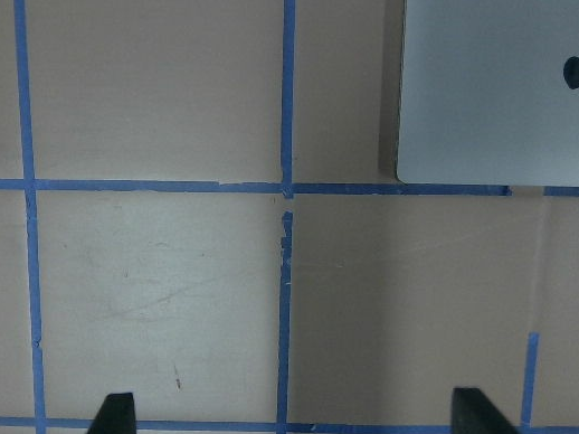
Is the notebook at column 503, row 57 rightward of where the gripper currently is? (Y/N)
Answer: Y
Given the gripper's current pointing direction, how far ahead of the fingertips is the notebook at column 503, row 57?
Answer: That'd be 12.3in.
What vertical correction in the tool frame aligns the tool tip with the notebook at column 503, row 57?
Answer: 6.3in up in the wrist view.
